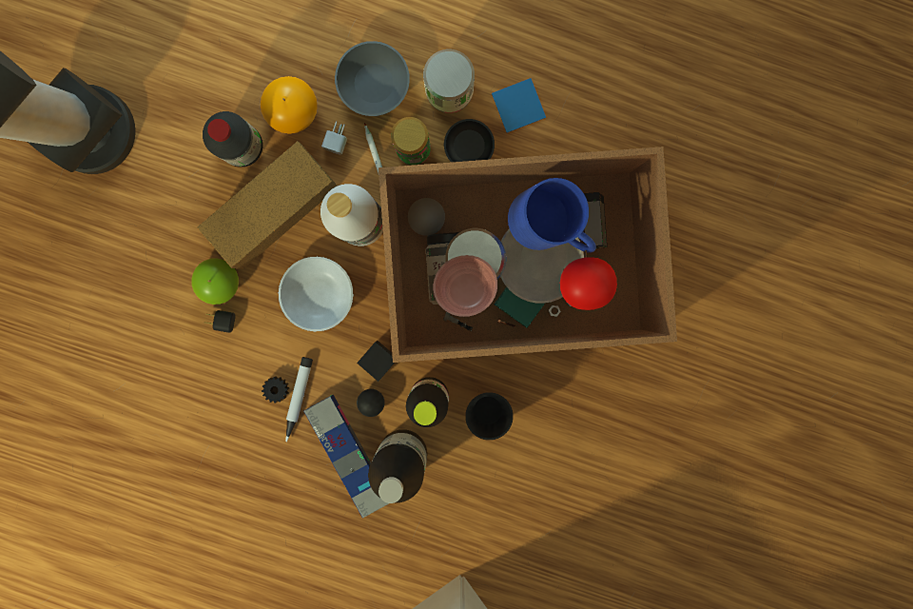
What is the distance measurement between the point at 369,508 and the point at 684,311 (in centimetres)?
56.9

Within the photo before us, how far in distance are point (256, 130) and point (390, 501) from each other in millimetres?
619

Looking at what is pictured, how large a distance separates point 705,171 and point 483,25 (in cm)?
41.0

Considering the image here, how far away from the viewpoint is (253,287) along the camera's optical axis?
1586 millimetres

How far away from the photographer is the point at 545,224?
1453mm

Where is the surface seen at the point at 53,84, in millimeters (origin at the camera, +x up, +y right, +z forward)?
(310, -568, 1447)

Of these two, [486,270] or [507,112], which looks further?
[507,112]

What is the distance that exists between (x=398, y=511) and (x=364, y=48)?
0.71 m

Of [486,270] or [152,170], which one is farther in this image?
[152,170]

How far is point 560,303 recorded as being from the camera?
62.35 inches

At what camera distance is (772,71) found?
1583 mm

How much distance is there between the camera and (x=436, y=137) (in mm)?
1584

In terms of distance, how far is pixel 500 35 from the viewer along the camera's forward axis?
158.2cm

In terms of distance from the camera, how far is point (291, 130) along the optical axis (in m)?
1.53

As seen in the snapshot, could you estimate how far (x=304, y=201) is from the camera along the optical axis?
1503 mm

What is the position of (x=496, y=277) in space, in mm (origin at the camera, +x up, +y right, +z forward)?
(38, 57, 1454)
